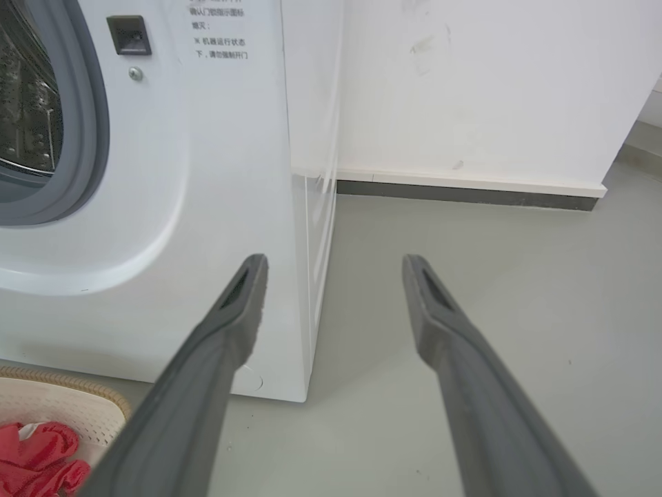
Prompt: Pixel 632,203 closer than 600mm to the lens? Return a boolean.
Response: false

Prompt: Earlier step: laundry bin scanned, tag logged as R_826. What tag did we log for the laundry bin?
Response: R_826

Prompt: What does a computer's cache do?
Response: It keeps frequently used data close at hand so it can be accessed faster.

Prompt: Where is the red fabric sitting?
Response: It's in the basket at the bottom left.

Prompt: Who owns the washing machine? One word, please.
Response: Unknown

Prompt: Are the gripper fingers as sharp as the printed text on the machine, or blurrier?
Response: The fingers look blurrier than the printed text.

